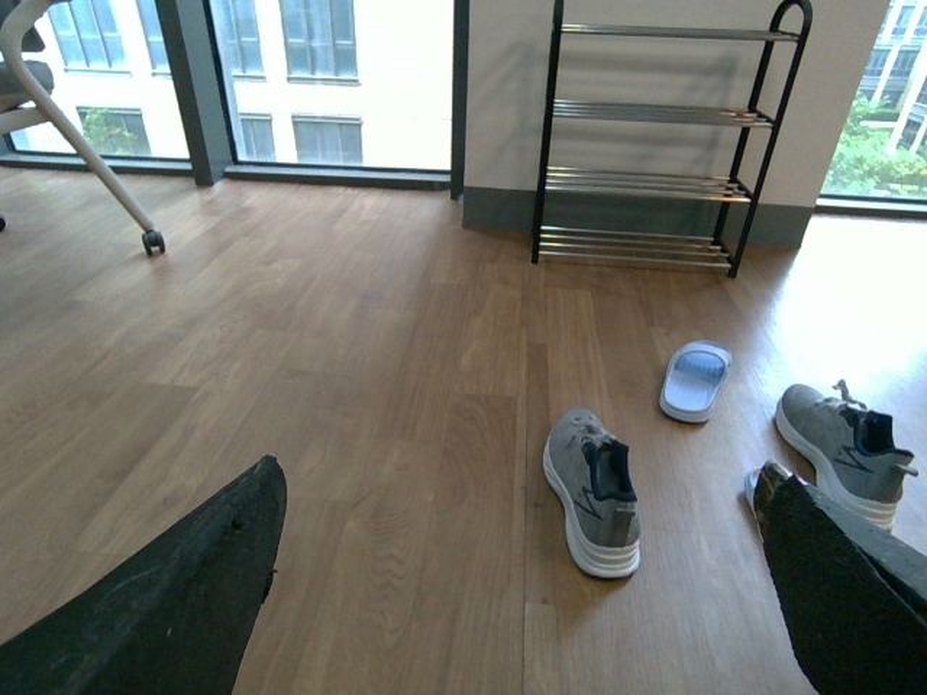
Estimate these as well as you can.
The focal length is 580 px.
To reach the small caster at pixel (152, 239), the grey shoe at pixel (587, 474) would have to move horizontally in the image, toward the left.
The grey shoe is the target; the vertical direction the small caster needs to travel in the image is down.
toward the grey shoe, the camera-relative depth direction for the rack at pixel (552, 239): closer
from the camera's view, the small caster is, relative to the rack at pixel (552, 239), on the left.
